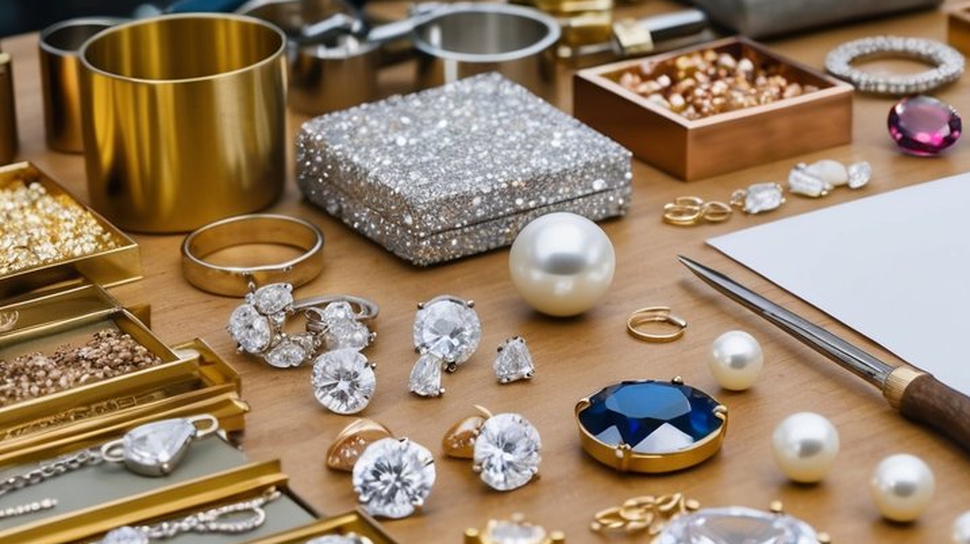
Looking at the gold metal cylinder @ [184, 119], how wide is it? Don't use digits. Seventy millimetres.
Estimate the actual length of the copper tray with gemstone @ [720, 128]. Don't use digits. Eighty-eight millimetres.
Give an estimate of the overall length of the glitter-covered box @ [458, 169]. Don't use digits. One hundred millimetres.
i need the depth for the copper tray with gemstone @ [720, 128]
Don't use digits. One thousand thirty-one millimetres.
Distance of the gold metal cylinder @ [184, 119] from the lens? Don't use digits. Nine hundred sixty-nine millimetres.
